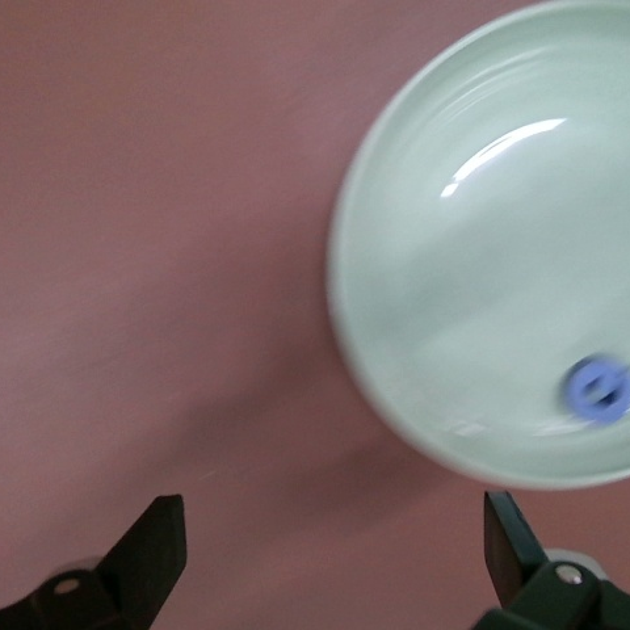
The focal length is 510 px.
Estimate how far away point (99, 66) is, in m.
0.211
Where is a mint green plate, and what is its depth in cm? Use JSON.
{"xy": [470, 263], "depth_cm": 22.5}
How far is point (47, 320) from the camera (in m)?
0.238
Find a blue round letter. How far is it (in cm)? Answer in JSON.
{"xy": [601, 389], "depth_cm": 23.2}
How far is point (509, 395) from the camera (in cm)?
23.9
